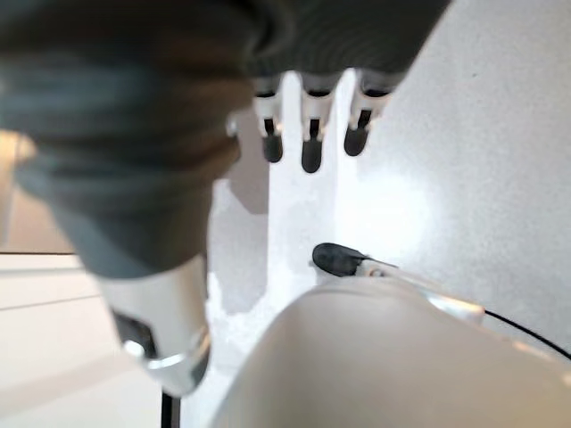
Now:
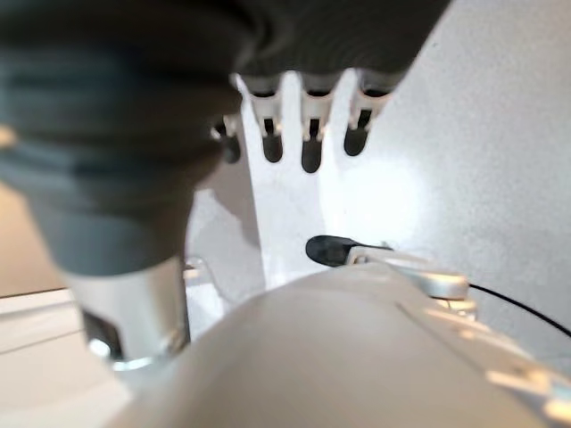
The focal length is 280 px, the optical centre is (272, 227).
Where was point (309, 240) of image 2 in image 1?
[316, 246]
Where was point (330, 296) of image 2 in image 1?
[364, 306]
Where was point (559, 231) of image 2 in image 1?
[567, 278]
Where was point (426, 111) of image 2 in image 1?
[455, 138]
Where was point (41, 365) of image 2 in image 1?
[40, 325]
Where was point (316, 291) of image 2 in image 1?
[350, 299]
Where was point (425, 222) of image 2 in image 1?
[436, 247]
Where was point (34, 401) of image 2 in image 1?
[27, 361]
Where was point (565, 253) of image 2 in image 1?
[568, 301]
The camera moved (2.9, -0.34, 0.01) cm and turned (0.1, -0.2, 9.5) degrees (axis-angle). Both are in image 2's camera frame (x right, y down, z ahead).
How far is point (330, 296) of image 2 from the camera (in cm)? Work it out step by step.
In image 1: (364, 306)
Lens distortion: small
With the camera's turn undone = (364, 306) rotated by (-0.1, 0.2, -9.5) degrees = (377, 290)
Shift in x = 377 - 330 = 47 px
Pixels from centre = 377 - 272 = 105 px
Depth = (focal length * move right - pixels from centre * move ahead) / shift = (280 * 2.9 - 105 * 0.01) / 47 = (812 - 1.05) / 47 = 810.95 / 47 = 17.3 cm
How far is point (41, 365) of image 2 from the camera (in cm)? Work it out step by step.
In image 1: (40, 325)
Lens distortion: small
With the camera's turn undone = (40, 325) rotated by (-0.1, 0.2, -9.5) degrees = (61, 362)
Shift in x = 61 - 41 = 20 px
Pixels from centre = 61 - 272 = -211 px
Depth = (focal length * move right - pixels from centre * move ahead) / shift = (280 * 2.9 - (-211) * 0.01) / 20 = (812 - (-2.11)) / 20 = 814.11 / 20 = 40.7 cm
